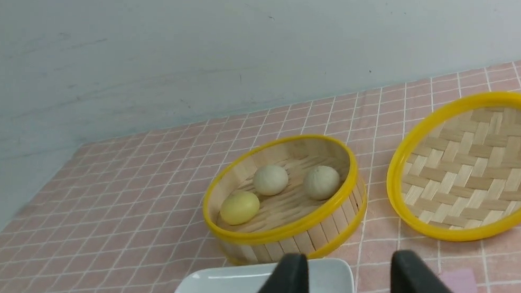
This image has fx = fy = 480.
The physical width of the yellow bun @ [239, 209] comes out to 0.055 m.
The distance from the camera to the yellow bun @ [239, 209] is 0.663 m.
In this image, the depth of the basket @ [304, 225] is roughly 0.586 m.
